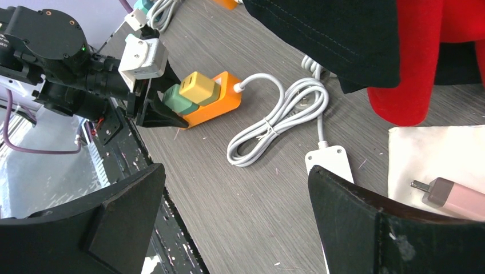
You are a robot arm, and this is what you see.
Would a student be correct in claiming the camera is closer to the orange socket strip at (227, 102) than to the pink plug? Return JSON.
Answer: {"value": "no"}
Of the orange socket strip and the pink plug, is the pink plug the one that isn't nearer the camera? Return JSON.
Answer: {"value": "no"}
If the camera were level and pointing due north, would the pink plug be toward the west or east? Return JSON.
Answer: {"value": "east"}
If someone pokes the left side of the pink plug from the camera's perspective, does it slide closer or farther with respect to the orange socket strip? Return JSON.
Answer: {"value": "farther"}
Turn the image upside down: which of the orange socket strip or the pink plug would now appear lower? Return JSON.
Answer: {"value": "the orange socket strip"}
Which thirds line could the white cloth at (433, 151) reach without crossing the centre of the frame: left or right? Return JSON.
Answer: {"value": "right"}
